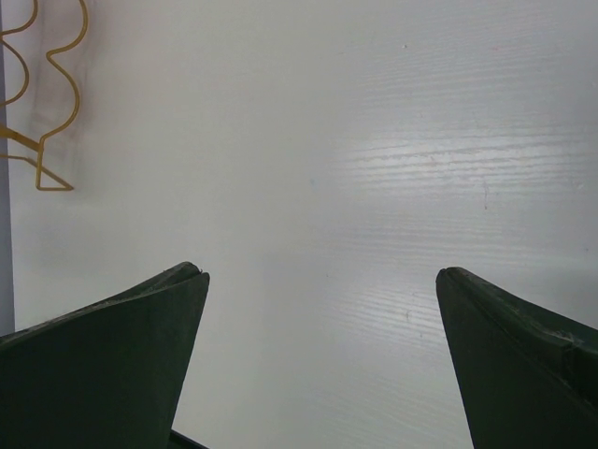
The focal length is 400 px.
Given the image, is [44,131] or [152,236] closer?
[152,236]

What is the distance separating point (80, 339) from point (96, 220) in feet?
1.71

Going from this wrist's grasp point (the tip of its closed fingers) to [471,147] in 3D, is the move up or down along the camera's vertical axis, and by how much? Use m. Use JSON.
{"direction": "up", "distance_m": 0.069}

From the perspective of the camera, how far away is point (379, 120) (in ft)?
0.98

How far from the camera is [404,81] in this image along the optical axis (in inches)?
11.26

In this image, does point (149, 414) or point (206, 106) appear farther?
point (206, 106)

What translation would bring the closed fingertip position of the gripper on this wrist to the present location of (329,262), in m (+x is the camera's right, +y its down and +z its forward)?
(0.017, 0.014, 0.185)

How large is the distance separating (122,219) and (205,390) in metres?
0.23

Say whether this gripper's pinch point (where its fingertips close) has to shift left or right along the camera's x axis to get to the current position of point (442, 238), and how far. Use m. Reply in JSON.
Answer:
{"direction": "right", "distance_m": 0.092}

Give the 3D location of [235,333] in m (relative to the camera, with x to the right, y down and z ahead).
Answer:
(-0.062, 0.108, 0.406)

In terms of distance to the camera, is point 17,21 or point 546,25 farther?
point 17,21

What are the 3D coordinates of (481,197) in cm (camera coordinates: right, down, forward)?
(12.1, -1.8, 25.8)

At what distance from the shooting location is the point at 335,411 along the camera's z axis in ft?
1.12

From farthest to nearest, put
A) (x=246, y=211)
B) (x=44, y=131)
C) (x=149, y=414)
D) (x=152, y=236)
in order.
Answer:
(x=44, y=131), (x=152, y=236), (x=246, y=211), (x=149, y=414)

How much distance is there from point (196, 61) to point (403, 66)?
228 millimetres

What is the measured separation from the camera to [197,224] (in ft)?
1.41

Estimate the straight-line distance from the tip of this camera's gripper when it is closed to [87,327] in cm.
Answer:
8.1

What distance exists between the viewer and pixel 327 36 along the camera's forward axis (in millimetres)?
323

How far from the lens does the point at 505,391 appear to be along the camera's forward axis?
0.09m

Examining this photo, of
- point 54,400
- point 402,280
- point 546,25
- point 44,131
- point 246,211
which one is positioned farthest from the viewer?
point 44,131

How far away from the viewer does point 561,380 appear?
0.07 meters

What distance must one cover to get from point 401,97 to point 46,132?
1.841 ft

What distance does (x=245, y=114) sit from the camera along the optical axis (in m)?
0.38

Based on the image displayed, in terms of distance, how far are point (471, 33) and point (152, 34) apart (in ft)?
1.15

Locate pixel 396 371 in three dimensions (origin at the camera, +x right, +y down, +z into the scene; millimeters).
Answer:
(75, 113, 303)

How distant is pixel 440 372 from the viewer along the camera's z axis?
28.3cm

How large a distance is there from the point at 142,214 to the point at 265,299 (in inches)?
8.11
